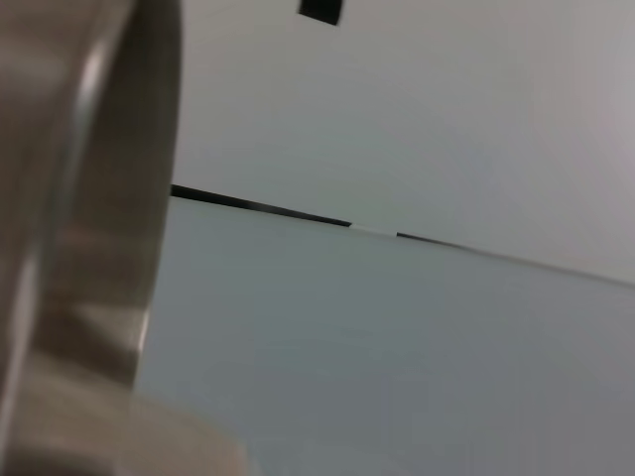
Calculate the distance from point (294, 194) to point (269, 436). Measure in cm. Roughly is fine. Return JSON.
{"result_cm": 36}
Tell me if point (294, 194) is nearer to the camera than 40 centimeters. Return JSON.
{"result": false}
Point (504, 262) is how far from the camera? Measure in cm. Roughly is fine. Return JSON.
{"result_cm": 89}
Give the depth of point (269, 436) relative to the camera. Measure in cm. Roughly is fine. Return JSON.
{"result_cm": 56}
